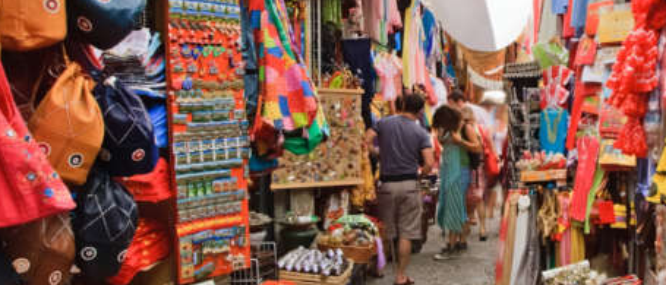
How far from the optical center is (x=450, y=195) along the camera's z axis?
7562 millimetres

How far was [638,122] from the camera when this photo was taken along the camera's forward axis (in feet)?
10.3

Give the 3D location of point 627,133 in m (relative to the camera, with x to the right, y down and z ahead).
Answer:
(1.43, -0.04, 3.18)

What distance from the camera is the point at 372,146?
7.06 m

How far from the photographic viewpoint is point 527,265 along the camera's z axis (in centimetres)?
508

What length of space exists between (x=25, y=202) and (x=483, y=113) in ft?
27.4

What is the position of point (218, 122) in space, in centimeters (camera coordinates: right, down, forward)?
(-56, -10, 330)

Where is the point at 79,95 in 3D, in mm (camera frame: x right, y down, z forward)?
(-740, -138, 1992)

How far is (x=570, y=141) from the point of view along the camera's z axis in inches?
200

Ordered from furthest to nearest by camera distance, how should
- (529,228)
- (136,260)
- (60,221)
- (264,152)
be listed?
1. (529,228)
2. (264,152)
3. (136,260)
4. (60,221)

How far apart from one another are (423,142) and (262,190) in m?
2.00

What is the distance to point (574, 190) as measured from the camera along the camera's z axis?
454 cm

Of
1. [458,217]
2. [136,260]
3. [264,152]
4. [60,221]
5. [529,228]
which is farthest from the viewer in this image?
[458,217]

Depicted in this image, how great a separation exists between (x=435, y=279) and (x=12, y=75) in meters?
5.34

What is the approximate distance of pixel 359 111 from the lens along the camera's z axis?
240 inches

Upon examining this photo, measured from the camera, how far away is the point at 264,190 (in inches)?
219

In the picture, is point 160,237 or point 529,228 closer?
point 160,237

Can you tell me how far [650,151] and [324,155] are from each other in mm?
3147

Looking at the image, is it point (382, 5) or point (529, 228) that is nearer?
point (529, 228)

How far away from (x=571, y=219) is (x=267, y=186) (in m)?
2.43

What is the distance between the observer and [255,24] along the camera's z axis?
12.4 ft

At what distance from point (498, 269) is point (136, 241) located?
3375mm

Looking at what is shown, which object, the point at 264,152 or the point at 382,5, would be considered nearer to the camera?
the point at 264,152
